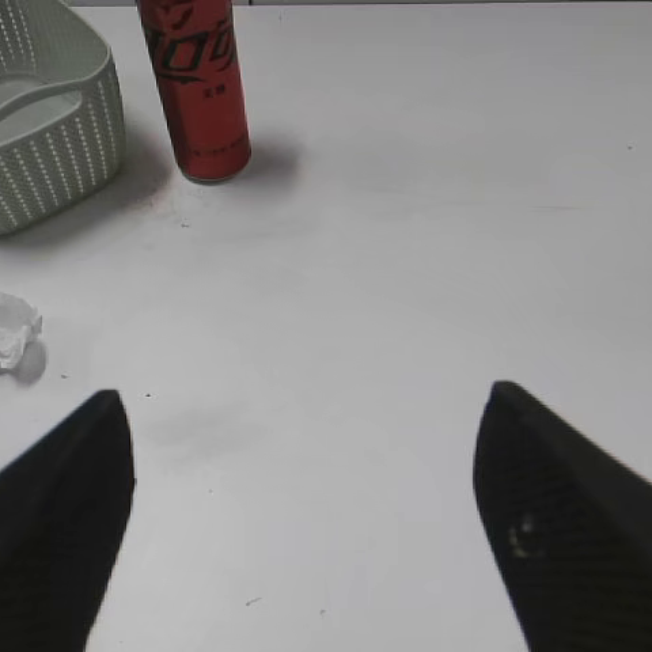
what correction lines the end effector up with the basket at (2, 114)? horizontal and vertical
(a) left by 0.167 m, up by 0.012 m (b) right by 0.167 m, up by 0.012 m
(a)
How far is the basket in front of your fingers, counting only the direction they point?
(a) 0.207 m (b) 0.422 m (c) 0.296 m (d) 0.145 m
(c)
